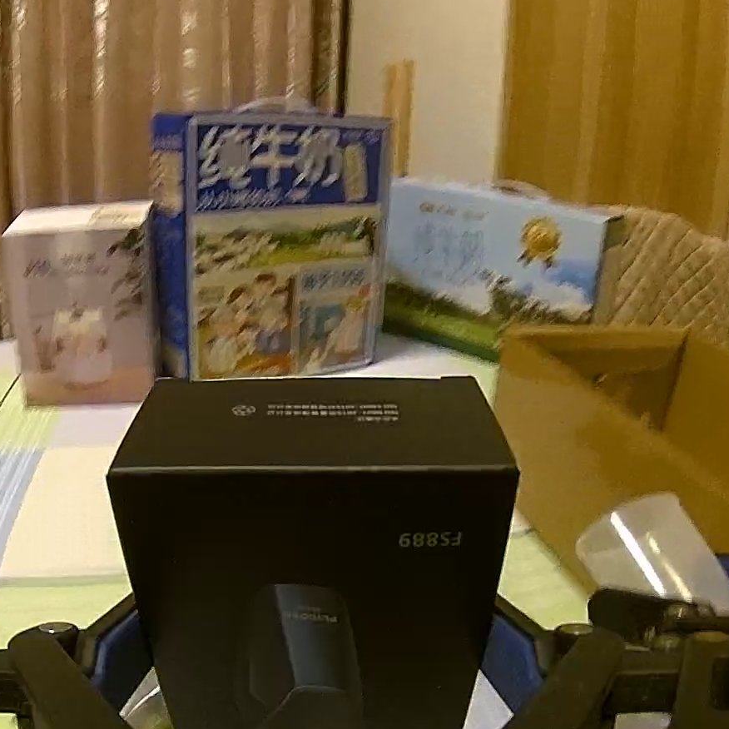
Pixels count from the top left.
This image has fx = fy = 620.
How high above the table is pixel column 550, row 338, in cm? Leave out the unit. 12.5
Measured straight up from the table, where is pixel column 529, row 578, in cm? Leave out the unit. 0.0
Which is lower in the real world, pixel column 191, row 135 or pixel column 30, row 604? pixel column 30, row 604
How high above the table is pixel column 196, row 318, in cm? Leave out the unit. 8.8
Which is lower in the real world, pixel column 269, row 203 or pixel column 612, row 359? pixel column 612, row 359
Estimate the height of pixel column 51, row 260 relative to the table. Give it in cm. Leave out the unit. 15.1
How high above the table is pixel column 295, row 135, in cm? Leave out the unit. 25.8
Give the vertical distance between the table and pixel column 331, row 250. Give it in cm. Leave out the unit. 14.0
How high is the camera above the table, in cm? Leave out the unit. 27.8
